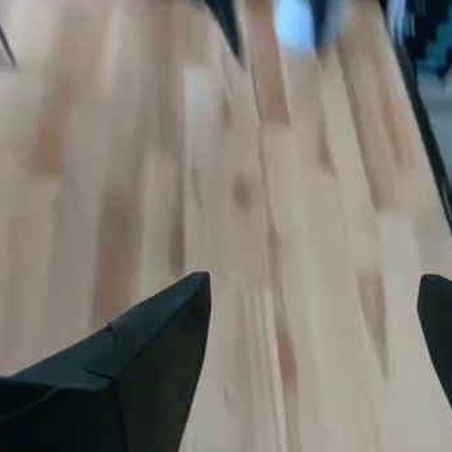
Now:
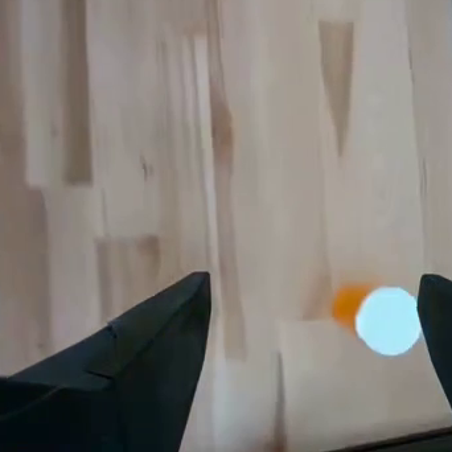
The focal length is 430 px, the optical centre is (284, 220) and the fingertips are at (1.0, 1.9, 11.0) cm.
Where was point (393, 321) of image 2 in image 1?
out of view
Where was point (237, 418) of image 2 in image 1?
out of view
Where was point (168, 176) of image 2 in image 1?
[246, 406]
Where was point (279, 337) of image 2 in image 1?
out of view
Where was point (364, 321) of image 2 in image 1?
out of view
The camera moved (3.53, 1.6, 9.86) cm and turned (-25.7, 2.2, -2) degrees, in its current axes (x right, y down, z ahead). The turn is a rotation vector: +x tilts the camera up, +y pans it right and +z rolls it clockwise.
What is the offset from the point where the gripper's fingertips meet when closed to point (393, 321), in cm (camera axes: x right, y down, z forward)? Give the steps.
In image 1: out of view, so can't triangulate
Estimated depth ≈ 30.4 cm
Right of the camera = (x - centre x) * depth / focal length = (393 - 284) * 30.4 / 430 = 7.7 cm
Down from the camera = (y - centre y) * depth / focal length = (321 - 220) * 30.4 / 430 = 7.1 cm
Offset = (right, down, depth) - fingertips = (7.7, 7.1, 30.4) - (1.0, 1.9, 11.0) = (6.7, 5.2, 19.4) cm
Between the fingers? no
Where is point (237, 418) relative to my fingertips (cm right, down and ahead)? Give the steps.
In image 1: out of view, so can't triangulate
Estimated depth ≈ 33.7 cm
Right of the camera ≈ -3.7 cm
Down from the camera ≈ 15.7 cm
Offset = (right, down, depth) - fingertips = (-3.7, 15.7, 33.7) - (1.0, 1.9, 11.0) = (-4.7, 13.8, 22.7) cm
Between the fingers? no
